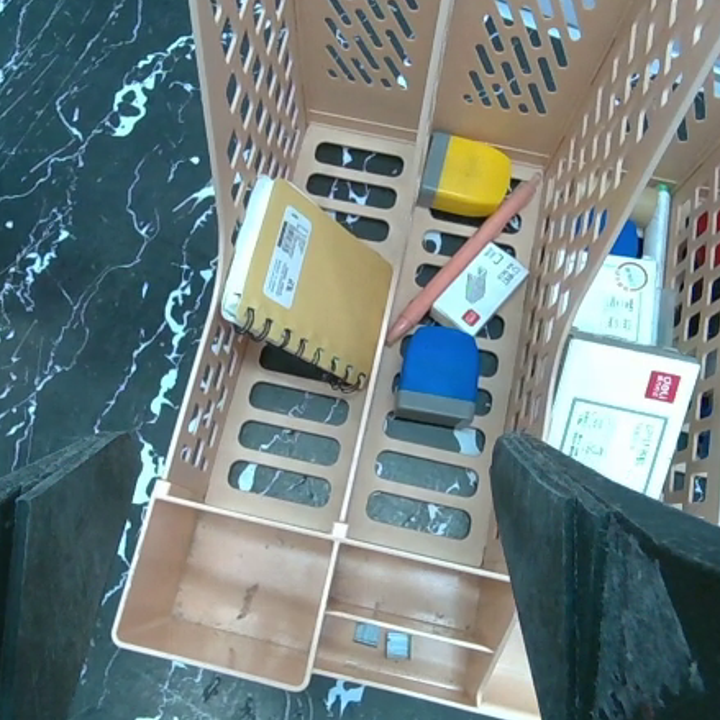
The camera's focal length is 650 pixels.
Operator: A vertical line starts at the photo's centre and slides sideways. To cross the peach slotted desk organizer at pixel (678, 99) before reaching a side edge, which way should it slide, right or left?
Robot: Right.
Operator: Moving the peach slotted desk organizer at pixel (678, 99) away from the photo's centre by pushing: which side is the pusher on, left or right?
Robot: Left.
